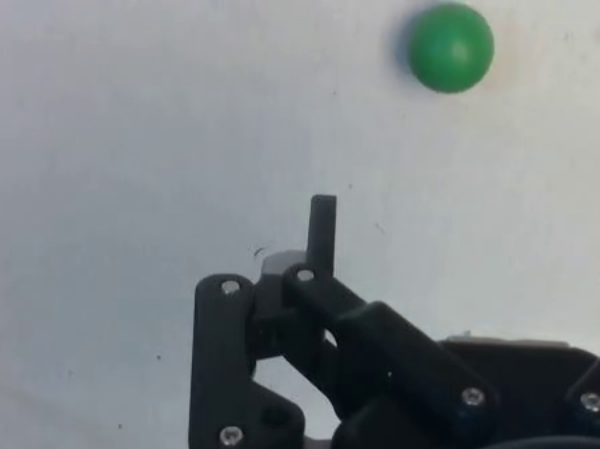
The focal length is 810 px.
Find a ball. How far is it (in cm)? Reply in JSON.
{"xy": [450, 45], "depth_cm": 39.8}
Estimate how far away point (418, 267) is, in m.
0.53
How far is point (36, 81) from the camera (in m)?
0.46
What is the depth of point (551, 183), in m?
0.49
